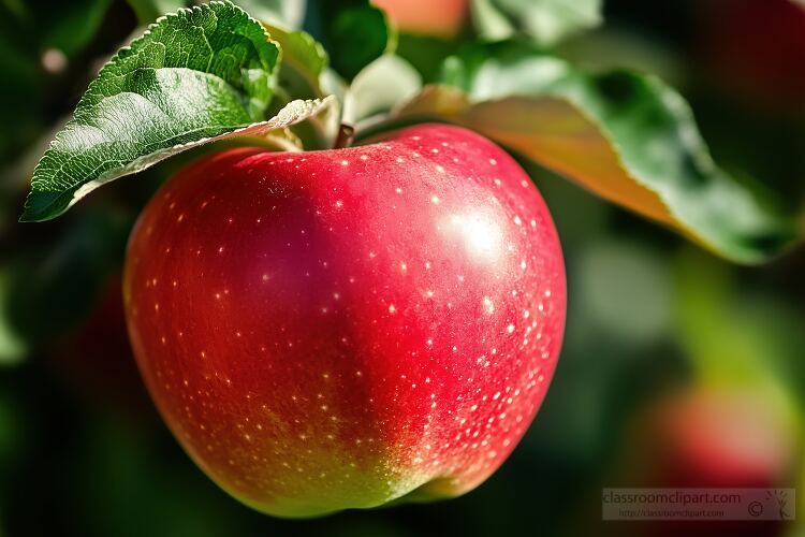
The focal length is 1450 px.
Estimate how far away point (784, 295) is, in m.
0.416
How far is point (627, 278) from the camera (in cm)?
40.4
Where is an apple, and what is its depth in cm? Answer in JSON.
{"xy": [347, 318], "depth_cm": 23.4}
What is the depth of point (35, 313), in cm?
32.6
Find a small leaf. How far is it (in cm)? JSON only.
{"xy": [380, 88], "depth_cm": 31.2}
